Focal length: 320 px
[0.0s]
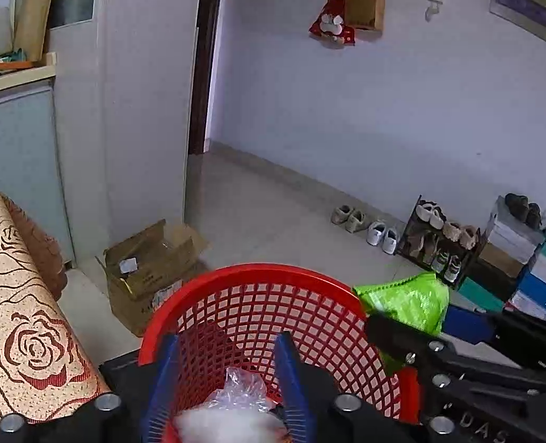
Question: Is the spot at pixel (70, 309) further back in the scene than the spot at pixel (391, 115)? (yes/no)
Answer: No

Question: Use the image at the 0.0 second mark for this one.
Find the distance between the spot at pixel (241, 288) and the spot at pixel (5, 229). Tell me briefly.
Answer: Close to 247 millimetres.

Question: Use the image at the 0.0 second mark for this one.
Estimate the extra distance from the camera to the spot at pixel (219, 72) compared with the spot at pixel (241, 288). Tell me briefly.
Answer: Just about 1827 millimetres.

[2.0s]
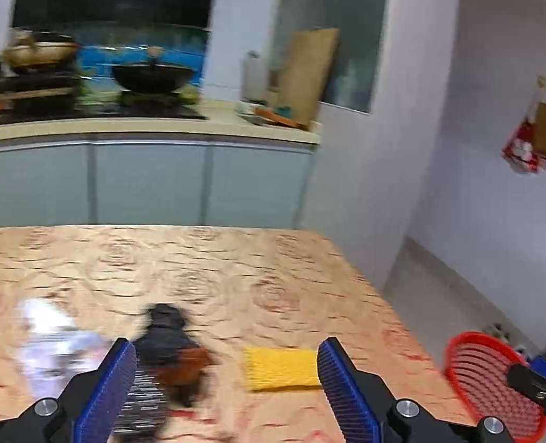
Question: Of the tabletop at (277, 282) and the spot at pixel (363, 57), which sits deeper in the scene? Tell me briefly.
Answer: the spot at pixel (363, 57)

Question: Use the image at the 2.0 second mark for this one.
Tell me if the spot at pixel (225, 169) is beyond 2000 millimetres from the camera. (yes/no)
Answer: No

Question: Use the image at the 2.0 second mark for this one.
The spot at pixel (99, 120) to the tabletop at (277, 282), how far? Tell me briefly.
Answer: Looks like 742 millimetres.

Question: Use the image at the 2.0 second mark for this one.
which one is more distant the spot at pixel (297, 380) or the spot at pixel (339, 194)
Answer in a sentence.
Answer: I'd go with the spot at pixel (339, 194).

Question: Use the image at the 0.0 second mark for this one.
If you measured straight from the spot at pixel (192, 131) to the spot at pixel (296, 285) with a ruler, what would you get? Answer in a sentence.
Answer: They're about 2124 millimetres apart.

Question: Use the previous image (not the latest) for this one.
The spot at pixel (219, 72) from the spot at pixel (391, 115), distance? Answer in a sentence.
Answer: It comes to 1204 millimetres.

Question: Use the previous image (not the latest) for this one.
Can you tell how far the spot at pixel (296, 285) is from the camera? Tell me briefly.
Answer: Roughly 292 millimetres.

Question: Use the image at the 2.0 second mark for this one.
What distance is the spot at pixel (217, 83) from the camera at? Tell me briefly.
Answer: About 1439 millimetres.

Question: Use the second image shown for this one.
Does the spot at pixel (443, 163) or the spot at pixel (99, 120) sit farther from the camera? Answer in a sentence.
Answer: The more distant is the spot at pixel (443, 163).

